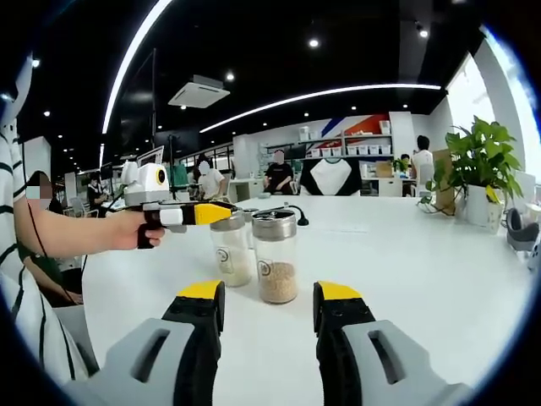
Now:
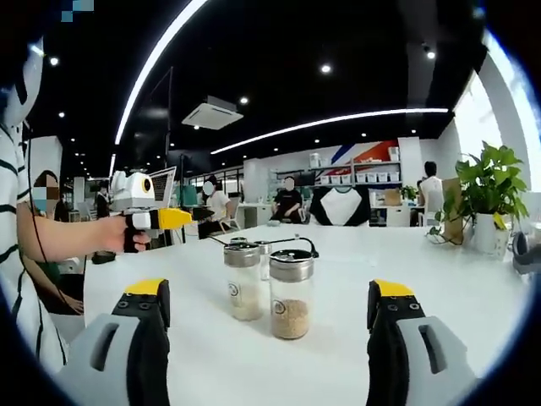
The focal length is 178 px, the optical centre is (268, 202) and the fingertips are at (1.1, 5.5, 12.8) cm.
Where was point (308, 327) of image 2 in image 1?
[296, 292]
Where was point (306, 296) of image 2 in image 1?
[291, 257]
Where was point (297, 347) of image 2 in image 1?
[285, 311]
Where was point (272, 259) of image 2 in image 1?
[255, 219]
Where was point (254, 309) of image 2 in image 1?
[243, 275]
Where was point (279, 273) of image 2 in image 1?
[261, 232]
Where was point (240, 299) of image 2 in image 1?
[230, 265]
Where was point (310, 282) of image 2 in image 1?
[294, 242]
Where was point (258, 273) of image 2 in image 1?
[244, 239]
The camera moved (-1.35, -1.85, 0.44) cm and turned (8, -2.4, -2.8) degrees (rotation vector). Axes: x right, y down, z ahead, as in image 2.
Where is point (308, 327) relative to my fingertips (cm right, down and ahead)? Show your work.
Match in image 1: (296, 292)
Lens distortion: too large to triangulate
Depth ≈ 19.7 cm
Right of the camera ≈ 5.4 cm
Down from the camera ≈ 17.3 cm
From the fingertips = (right, down, depth) − fingertips = (5.4, 17.3, 19.7) − (1.1, 5.5, 12.8) = (4.3, 11.8, 6.9) cm
Between the fingers? no
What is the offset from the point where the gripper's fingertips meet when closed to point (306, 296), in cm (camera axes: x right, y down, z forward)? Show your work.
Match in image 1: (291, 257)
Lens distortion: too large to triangulate
Depth ≈ 19.1 cm
Right of the camera ≈ 4.6 cm
Down from the camera ≈ 11.4 cm
From the fingertips = (right, down, depth) − fingertips = (4.6, 11.4, 19.1) − (1.1, 5.5, 12.8) = (3.5, 5.9, 6.3) cm
Between the fingers? no
